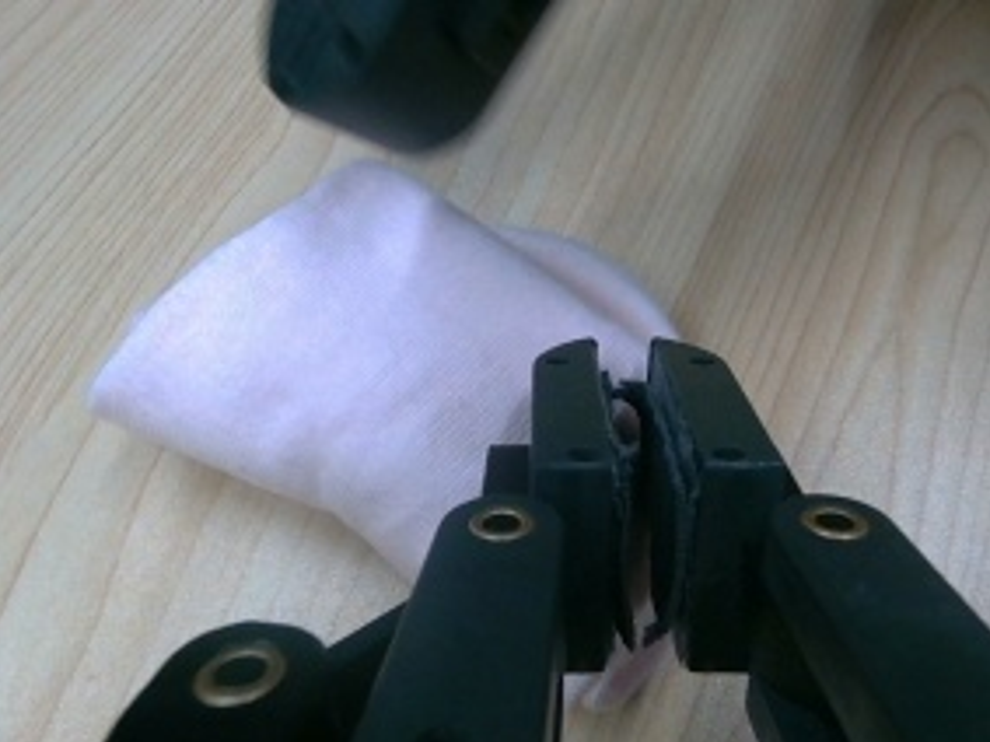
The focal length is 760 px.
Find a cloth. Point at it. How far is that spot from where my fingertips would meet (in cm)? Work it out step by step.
Where the fingertips would meet: pixel (638, 433), depth ≈ 11.2 cm
Cloth: pixel (327, 358), depth ≈ 10.6 cm
Ahead = object depth − fingertip depth = 10.6 − 11.2 = -0.6 cm
Right of the fingertips ≈ -4.4 cm
Down from the fingertips ≈ -1.1 cm
Straight-line distance = √(ahead² + right² + down²) = √((-0.6)² + (-4.4)² + (-1.1)²) = 4.6 cm
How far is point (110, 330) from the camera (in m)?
0.148
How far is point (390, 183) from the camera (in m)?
0.114
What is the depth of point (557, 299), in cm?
10.4
